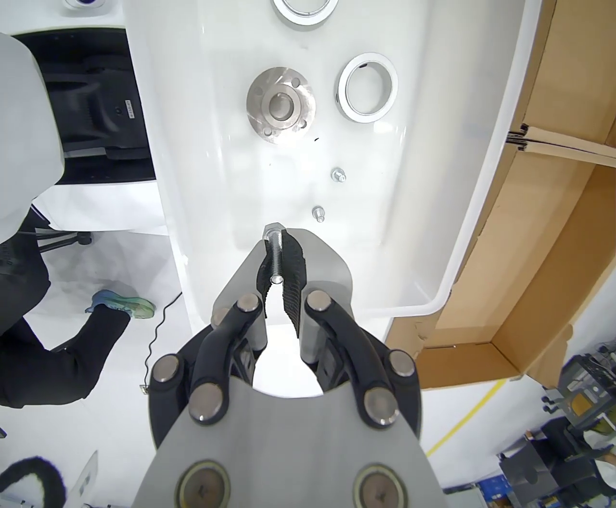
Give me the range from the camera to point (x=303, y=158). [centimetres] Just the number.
21.2
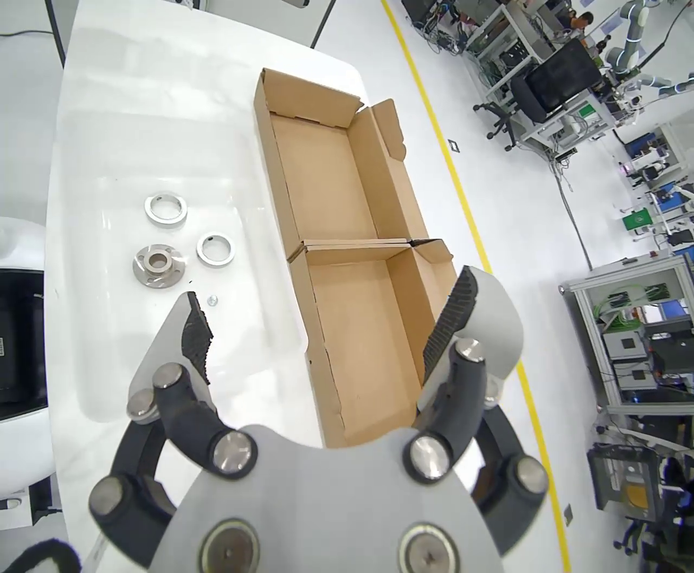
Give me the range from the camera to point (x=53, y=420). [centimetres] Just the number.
24.3
